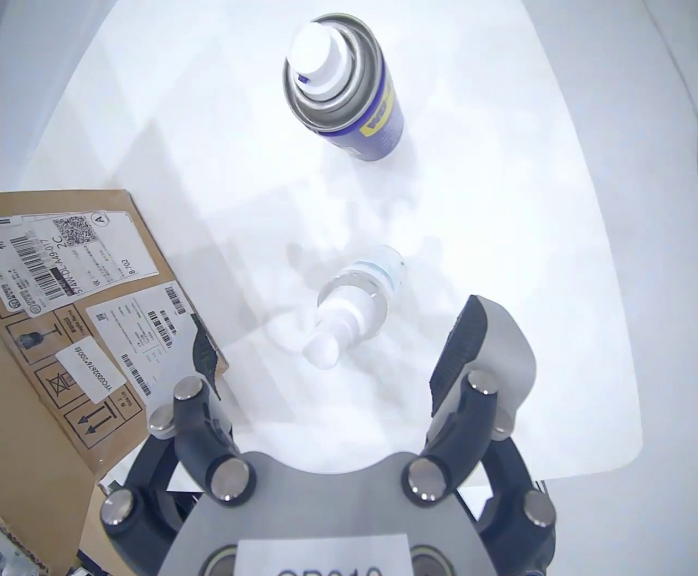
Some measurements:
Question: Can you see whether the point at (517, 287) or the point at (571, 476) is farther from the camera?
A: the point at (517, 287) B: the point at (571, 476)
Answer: B: the point at (571, 476)

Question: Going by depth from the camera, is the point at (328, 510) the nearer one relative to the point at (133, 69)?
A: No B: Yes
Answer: B: Yes

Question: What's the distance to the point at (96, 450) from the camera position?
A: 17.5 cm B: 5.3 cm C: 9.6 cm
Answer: A: 17.5 cm

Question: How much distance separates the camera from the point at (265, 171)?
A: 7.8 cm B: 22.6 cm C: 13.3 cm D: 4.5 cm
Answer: B: 22.6 cm

